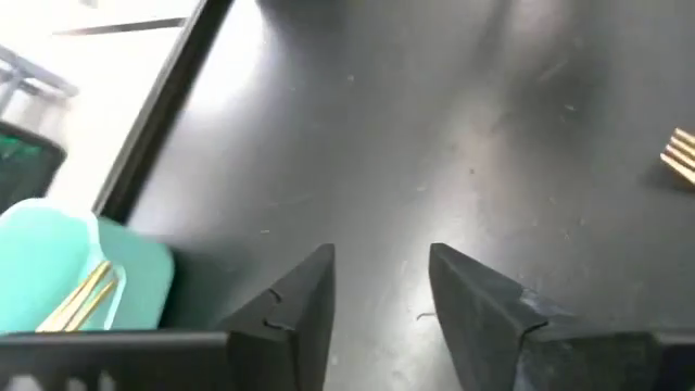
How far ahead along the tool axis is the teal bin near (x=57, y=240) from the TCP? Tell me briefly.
7.1 in in the pointing direction.

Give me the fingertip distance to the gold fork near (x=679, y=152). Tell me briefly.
About 6.9 in.

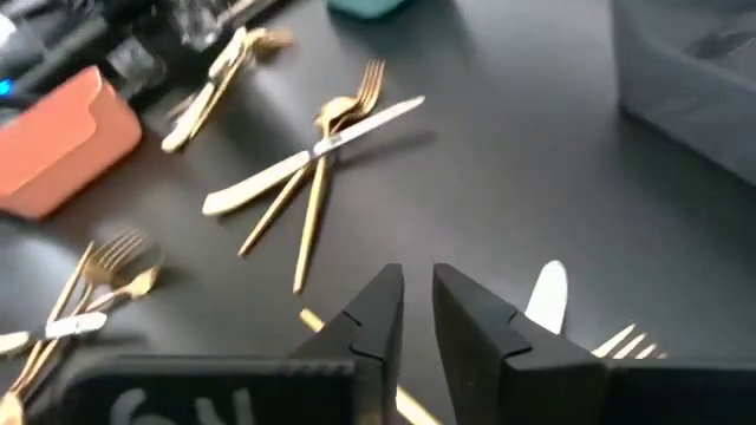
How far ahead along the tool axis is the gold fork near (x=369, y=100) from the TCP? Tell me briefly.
10.5 in in the pointing direction.

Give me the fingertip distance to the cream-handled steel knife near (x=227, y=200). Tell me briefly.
About 10.9 in.

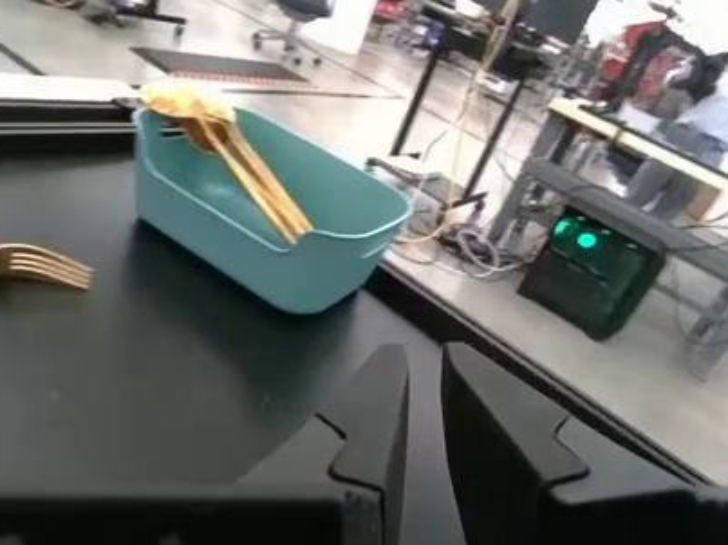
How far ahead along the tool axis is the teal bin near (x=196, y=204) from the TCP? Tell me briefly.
12.0 in in the pointing direction.

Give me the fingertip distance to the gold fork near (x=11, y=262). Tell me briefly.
About 13.0 in.

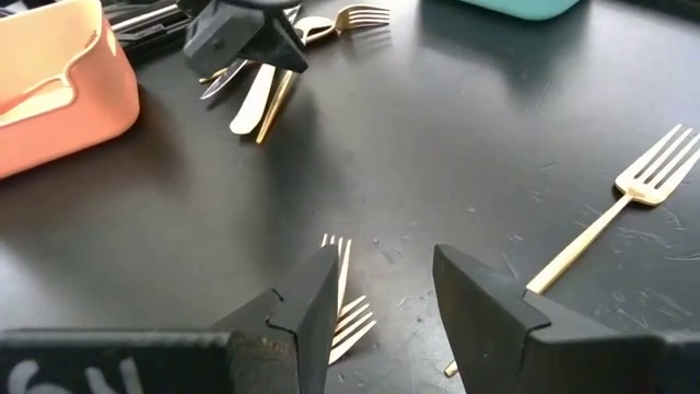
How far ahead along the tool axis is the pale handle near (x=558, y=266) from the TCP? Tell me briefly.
3.0 in in the pointing direction.

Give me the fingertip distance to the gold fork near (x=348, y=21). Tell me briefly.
About 14.1 in.

